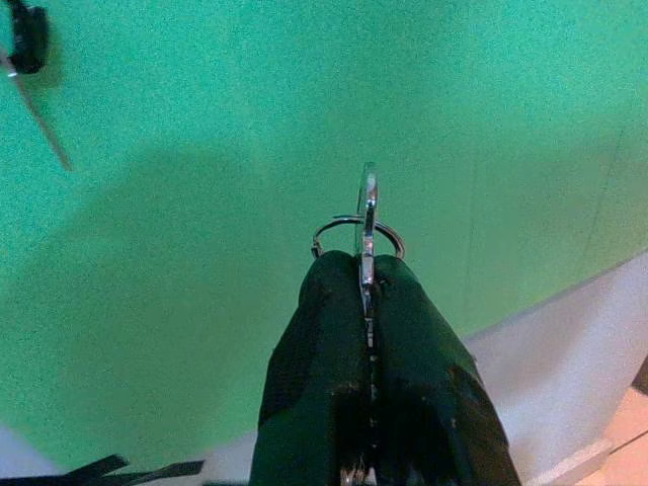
1. For this photo, is the point at (459, 117) or the point at (323, 124) closer to the camera?
The point at (323, 124)
2. For this photo, is the point at (404, 134) or the point at (68, 163) closer to the camera?
The point at (68, 163)
3. Compute the depth of the point at (80, 334) in camera coordinates. [centimetres]
Around 19.9 cm
4. The point at (321, 67) is how far from the camera (centimetres)?
Around 17.4 cm
5. Estimate the distance from the camera to the point at (299, 151). [centimetres]
Around 19.1 cm
